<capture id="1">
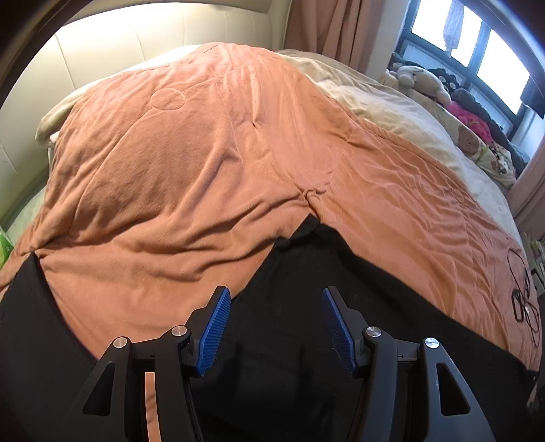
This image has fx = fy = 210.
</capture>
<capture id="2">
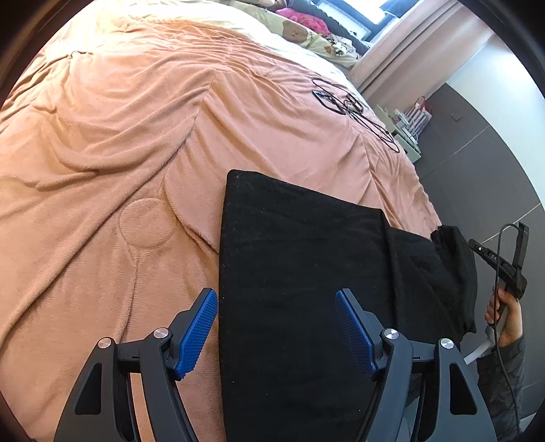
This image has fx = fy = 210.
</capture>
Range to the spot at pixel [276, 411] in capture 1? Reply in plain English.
It's about 15.3 cm away.
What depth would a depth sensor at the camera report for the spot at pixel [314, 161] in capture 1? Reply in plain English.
It's 38.9 cm away.
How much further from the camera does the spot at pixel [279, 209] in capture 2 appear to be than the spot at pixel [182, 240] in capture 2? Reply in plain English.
I'd say 3.9 cm.
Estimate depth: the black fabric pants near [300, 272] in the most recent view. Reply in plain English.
Somewhere near 18.7 cm.
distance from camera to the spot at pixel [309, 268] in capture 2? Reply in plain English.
I'd say 19.4 cm.
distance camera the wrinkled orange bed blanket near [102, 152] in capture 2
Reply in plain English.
15.4 cm, roughly.
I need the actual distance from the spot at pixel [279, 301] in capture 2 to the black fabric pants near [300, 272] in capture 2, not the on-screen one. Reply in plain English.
My estimate is 3.6 cm.
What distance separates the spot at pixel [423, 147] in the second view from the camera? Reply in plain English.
113.6 cm or so.
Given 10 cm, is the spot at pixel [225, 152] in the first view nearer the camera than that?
No
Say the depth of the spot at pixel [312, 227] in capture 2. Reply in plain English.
I'd estimate 21.7 cm.
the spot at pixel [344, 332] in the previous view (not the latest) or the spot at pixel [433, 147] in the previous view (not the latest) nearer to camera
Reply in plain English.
That's the spot at pixel [344, 332] in the previous view (not the latest).
